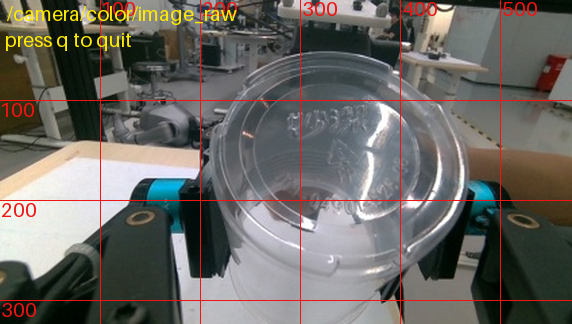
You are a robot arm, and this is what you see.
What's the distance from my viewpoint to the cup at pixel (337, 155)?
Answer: 9 cm, roughly.
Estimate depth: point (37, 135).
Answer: About 206 cm from the camera.
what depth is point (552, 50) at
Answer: 419 cm, roughly.
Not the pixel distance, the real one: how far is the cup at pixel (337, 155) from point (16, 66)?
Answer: Approximately 272 cm.
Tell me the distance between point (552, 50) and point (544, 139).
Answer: About 236 cm.
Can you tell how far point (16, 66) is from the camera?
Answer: Roughly 198 cm.
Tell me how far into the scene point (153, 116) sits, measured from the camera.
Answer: Roughly 205 cm.
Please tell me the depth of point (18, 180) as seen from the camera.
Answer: Close to 45 cm.
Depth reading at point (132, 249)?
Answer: 6 cm, roughly.
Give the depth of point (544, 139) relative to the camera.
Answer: About 282 cm from the camera.
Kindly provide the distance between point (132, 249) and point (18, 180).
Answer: Close to 55 cm.
